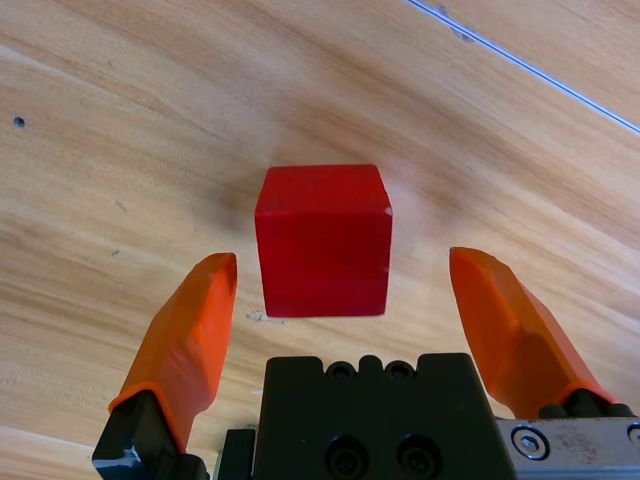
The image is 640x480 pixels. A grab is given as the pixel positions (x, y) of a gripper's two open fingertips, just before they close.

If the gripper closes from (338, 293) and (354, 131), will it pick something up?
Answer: Yes

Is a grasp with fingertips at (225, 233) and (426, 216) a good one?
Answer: Yes

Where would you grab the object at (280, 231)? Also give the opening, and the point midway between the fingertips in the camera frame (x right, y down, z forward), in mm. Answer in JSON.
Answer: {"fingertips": [[239, 224], [408, 221]], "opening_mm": 63, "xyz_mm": [2, -8, 147]}

